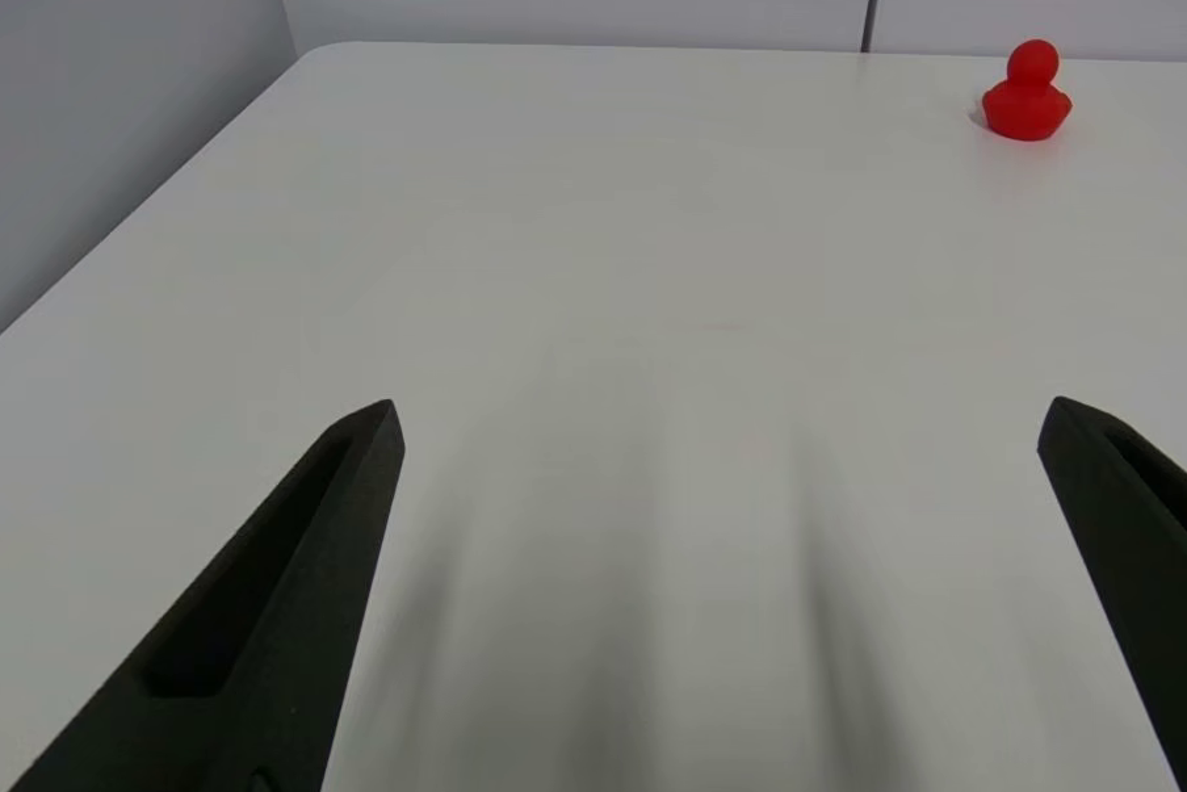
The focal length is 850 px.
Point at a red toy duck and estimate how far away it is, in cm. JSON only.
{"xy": [1027, 107], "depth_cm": 45.5}
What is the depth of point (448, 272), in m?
0.352
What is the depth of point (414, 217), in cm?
38.8
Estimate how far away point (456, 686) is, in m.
0.206
